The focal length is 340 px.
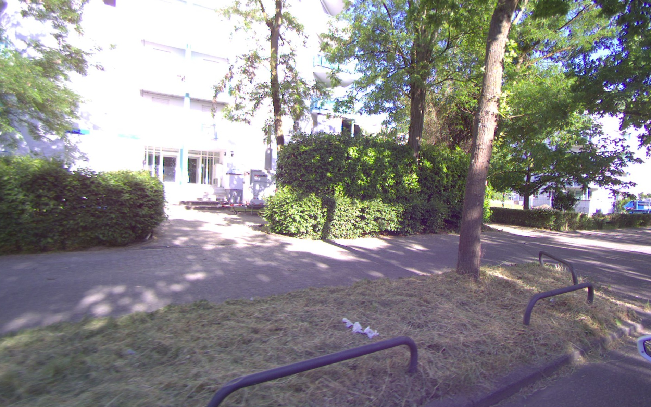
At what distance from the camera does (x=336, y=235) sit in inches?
385

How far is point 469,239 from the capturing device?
498 cm

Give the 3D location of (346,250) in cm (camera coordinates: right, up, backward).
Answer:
(46, -104, -765)

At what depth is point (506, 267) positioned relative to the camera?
6069 millimetres

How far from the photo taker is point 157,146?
23.6m

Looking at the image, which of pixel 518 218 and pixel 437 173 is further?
pixel 518 218

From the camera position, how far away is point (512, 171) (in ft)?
73.7

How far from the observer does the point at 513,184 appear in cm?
2498

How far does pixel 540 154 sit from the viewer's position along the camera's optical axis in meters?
20.6

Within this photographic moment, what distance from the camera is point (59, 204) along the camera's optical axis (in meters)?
6.12

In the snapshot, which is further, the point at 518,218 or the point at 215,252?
the point at 518,218

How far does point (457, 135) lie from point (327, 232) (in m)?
9.43

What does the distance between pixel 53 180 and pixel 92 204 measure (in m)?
0.71

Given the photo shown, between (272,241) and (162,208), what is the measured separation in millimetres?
3059

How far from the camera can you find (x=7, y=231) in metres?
5.89

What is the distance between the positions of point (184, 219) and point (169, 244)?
5.12 meters

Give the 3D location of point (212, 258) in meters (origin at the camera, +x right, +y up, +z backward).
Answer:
(-2.12, -0.99, -6.33)

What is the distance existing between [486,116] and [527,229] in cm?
1200

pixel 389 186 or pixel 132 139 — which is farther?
pixel 132 139

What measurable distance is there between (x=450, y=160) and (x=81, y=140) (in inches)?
538

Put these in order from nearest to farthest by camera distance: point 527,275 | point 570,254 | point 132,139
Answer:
point 527,275 → point 570,254 → point 132,139

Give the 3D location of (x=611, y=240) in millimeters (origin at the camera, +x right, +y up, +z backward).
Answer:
(10492, -1308, -12300)

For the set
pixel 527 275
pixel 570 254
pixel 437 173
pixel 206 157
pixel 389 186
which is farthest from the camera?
pixel 206 157
